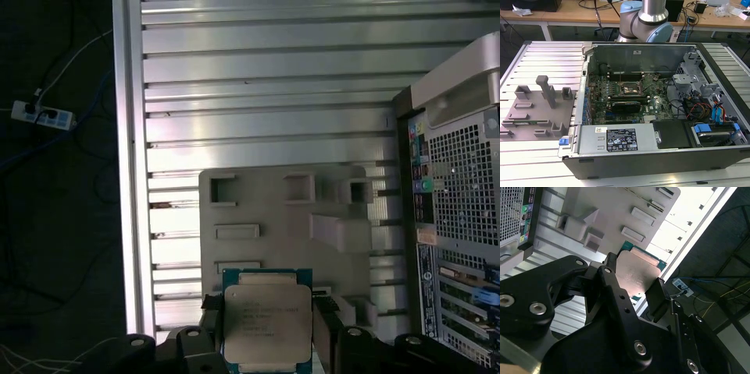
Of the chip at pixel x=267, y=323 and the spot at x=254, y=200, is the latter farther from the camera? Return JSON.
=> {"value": true}
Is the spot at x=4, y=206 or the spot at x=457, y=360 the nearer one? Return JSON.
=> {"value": "spot at x=457, y=360"}
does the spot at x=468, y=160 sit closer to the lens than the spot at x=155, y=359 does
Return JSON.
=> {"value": false}
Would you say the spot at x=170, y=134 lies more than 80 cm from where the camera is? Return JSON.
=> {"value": false}
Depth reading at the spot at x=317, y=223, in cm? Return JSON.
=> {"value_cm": 37.2}
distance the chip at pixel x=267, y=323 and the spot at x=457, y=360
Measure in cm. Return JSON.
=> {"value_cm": 7.6}
